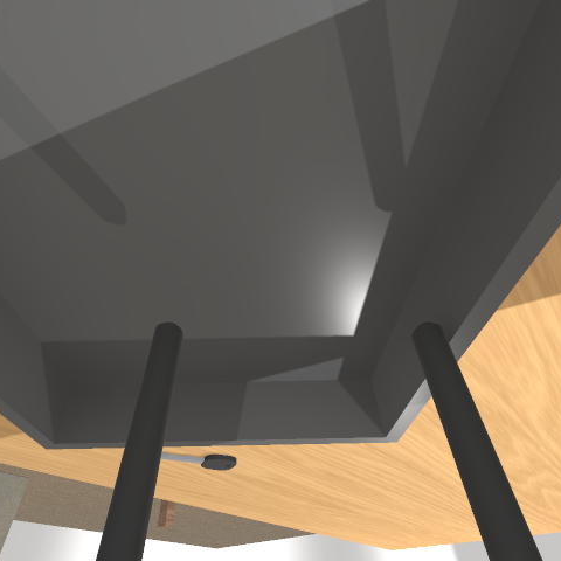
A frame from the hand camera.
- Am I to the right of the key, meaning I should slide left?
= Yes
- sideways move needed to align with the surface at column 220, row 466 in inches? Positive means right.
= -1.5
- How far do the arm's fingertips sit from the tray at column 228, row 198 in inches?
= 1.6
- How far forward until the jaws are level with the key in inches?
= 0.8
